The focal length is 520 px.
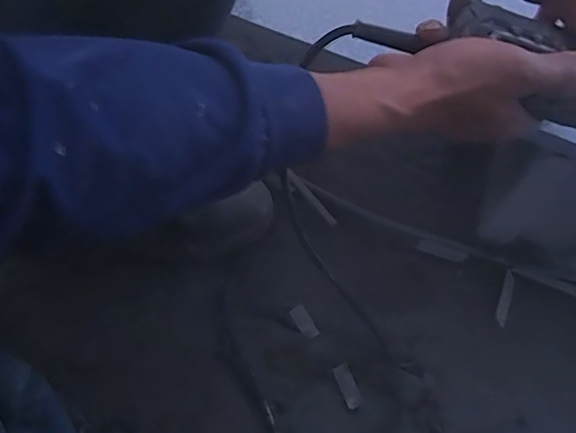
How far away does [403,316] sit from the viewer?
590 millimetres

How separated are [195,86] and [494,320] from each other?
45.5cm

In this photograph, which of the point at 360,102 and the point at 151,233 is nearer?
the point at 360,102

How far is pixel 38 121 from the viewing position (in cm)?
22.9

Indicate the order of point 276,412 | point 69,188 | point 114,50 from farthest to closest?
point 276,412
point 114,50
point 69,188

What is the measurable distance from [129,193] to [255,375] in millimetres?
343

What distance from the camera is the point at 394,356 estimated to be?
21.97 inches

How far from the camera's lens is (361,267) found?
0.620m

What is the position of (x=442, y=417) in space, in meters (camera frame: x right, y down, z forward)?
(0.161, 0.209, 0.540)

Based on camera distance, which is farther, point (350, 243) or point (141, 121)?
point (350, 243)

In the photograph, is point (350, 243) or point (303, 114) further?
point (350, 243)

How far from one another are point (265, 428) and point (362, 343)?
13.4 centimetres

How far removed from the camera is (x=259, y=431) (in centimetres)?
52.7

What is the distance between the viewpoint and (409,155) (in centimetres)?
69.6

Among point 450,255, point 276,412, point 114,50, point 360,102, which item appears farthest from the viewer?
point 450,255

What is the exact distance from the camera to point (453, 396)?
0.546 m

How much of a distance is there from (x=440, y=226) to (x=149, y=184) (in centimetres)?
46.1

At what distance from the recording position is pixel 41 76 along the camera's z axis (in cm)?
23.6

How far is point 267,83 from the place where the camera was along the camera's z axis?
28.7 cm

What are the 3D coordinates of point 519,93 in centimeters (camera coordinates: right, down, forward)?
(14.2, -7.6, 31.9)

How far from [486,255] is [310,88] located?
403mm

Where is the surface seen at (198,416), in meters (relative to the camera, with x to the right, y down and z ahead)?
(-0.090, 0.201, 0.524)

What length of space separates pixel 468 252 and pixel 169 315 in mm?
352
